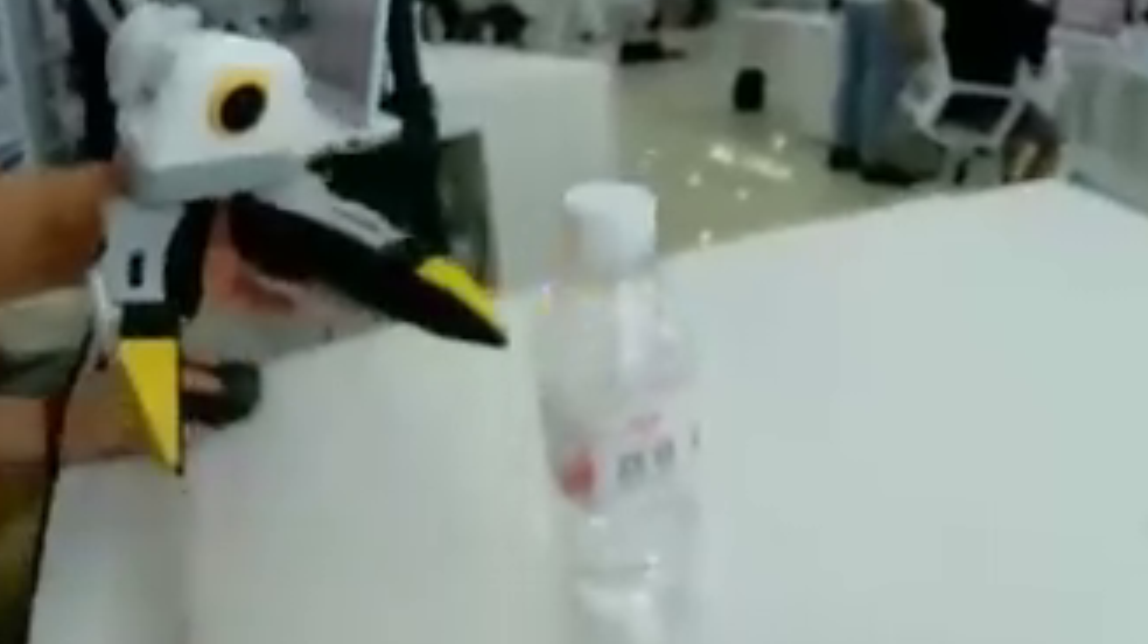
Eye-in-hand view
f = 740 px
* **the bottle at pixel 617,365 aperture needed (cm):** 5.4
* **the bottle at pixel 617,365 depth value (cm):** 24.9
